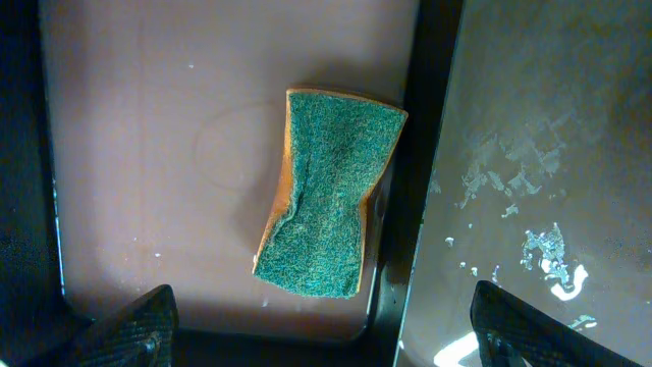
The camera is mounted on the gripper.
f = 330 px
Question: Please report the offset of the green sponge from the fingertips as a signed x, y, z triple in inches along the camera axes x forward, y right, z up.
Answer: (1.7, 0.3, 2.3)

